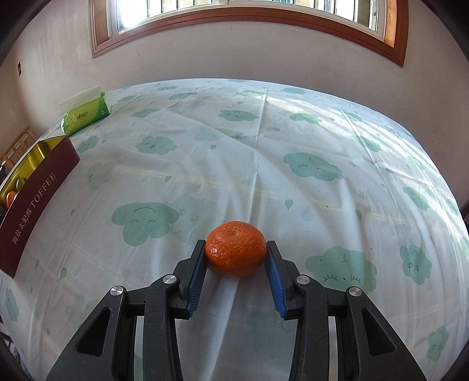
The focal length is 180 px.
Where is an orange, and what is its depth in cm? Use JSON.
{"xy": [235, 246], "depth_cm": 10.0}
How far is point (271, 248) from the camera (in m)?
0.106
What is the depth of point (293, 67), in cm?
52.9
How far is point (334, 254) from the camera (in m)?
0.122
